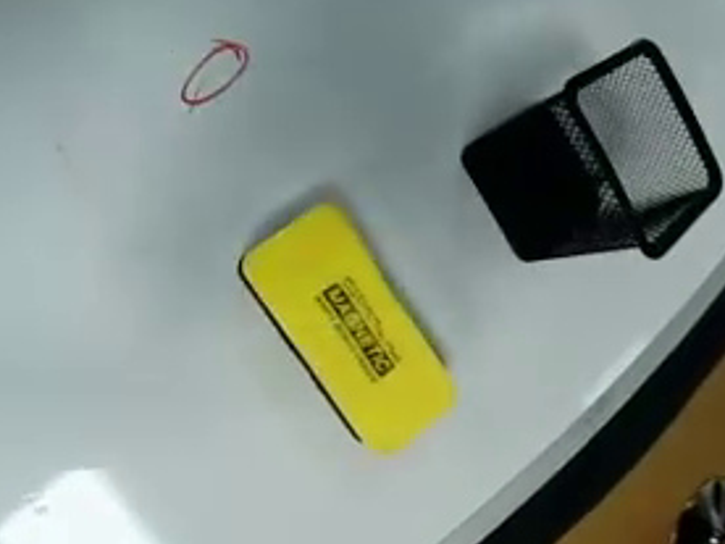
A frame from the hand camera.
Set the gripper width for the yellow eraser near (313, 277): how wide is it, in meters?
0.049 m
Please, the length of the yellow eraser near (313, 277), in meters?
0.107 m
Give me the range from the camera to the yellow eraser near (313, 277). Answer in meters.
0.234 m
